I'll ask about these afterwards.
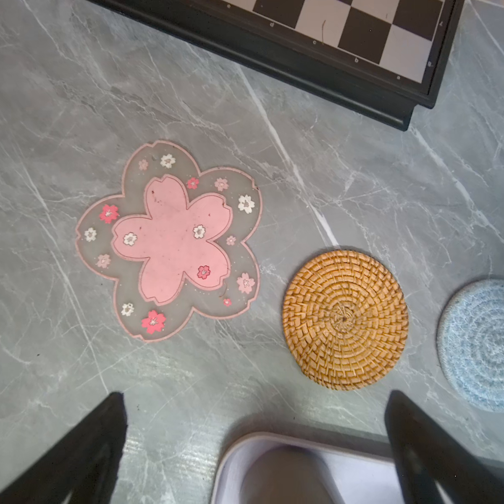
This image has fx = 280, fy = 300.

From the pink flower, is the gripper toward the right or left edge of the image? right
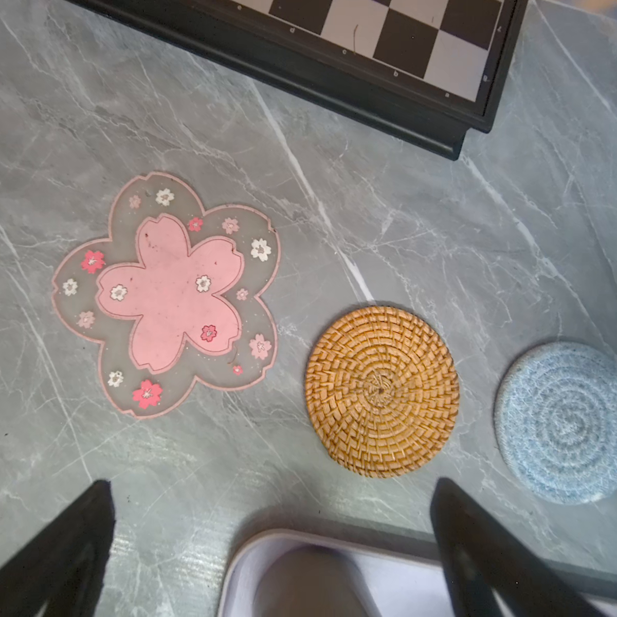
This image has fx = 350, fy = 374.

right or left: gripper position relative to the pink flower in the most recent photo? right
